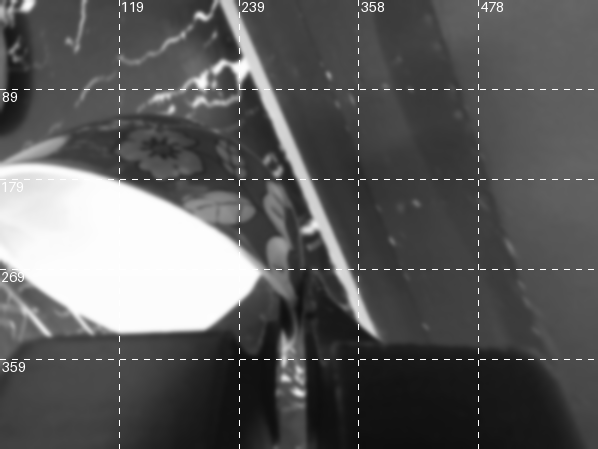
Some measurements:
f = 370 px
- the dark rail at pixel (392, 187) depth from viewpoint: 8.1 inches
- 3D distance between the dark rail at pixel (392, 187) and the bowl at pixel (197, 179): 5.3 inches
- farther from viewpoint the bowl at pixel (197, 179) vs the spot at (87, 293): The spot at (87, 293)
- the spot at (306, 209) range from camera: 9.3 inches
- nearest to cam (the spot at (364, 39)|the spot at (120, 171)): The spot at (120, 171)
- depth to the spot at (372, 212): 8.6 inches
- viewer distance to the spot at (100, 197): 6.2 inches
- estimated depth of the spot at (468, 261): 8.1 inches
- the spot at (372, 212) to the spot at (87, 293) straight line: 6.1 inches
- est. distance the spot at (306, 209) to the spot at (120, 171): 6.0 inches
